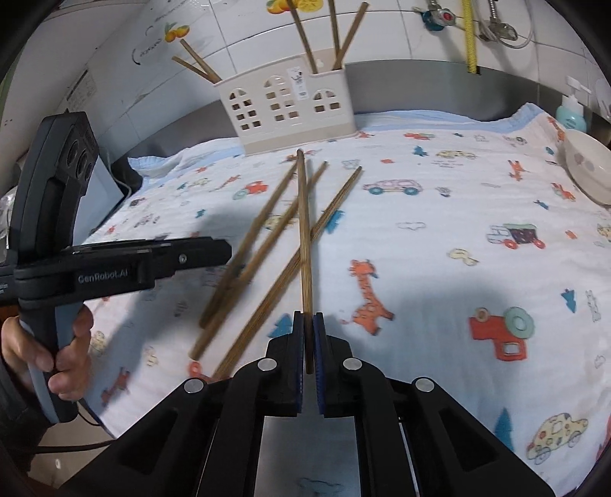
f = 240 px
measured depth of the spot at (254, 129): 326 millimeters
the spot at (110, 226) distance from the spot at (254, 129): 378 millimeters
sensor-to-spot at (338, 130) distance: 312 millimeters
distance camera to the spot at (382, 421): 51 millimeters
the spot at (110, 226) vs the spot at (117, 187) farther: the spot at (117, 187)
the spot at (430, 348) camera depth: 104 millimeters
